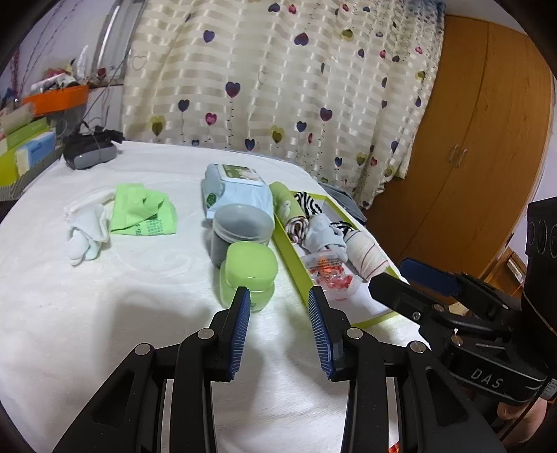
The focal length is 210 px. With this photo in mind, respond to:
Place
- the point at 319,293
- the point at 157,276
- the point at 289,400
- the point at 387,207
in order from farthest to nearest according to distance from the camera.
the point at 387,207 → the point at 157,276 → the point at 289,400 → the point at 319,293

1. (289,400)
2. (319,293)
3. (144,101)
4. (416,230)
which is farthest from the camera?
(416,230)

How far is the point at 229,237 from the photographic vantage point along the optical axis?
0.704 ft

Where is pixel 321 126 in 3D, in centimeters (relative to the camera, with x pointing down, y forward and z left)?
(-50.9, 88.3, -20.1)

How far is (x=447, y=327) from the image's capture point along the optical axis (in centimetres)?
7.5

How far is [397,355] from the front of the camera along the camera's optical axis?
0.07 metres

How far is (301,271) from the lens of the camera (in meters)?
0.25

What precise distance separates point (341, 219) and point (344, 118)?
68.9 centimetres

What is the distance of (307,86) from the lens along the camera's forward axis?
0.68 meters

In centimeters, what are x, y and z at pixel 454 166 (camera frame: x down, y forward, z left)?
(-31.9, 69.4, -80.2)

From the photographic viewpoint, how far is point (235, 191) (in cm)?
28.0

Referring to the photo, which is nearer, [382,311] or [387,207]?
[382,311]

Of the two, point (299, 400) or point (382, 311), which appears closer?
point (299, 400)

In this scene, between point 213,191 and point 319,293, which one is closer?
point 319,293

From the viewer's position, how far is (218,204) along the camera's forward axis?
26.9 centimetres

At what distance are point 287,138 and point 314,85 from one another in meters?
0.26

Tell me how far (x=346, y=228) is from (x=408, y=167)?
885 millimetres

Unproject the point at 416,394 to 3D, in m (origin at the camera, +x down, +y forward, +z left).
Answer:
(0.049, 0.042, -0.043)

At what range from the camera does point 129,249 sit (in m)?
0.22

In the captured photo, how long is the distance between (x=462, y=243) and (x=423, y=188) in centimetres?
34.0

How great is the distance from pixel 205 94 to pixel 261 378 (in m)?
0.80

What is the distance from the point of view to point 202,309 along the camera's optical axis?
198 millimetres

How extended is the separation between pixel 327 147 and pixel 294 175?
466 mm
